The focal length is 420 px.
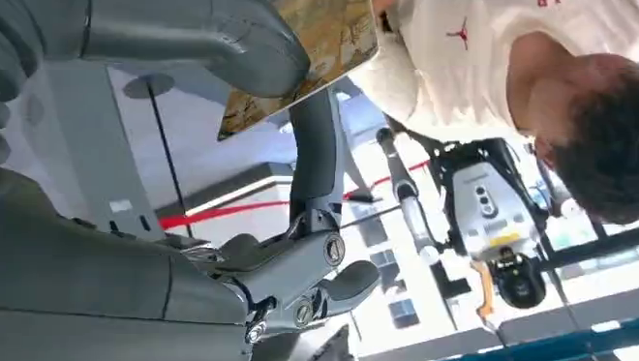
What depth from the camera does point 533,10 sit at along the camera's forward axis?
0.75 m

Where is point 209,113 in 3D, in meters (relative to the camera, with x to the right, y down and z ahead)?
(-0.804, -0.487, 2.991)

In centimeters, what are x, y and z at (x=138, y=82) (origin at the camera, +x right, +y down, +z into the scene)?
(-97.4, -52.7, 217.5)

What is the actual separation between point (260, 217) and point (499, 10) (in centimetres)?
449.8

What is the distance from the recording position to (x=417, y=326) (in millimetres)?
5147

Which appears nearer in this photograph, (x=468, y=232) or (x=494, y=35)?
(x=494, y=35)

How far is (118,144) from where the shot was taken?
1196mm

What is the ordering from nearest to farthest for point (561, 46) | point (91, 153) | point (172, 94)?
point (561, 46) → point (91, 153) → point (172, 94)

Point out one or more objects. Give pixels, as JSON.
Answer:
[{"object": "gold-brown patterned card", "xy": [313, 32]}]

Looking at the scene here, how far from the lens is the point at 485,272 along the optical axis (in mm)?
1643

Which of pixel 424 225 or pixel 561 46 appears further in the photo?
pixel 424 225

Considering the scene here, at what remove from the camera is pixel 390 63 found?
834mm

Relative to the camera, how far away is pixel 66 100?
1118mm

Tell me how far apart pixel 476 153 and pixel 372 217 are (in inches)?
145.53

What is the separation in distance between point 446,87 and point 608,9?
0.950 ft

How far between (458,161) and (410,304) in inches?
150.11

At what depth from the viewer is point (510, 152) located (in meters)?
1.75

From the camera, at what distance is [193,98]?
2647 mm
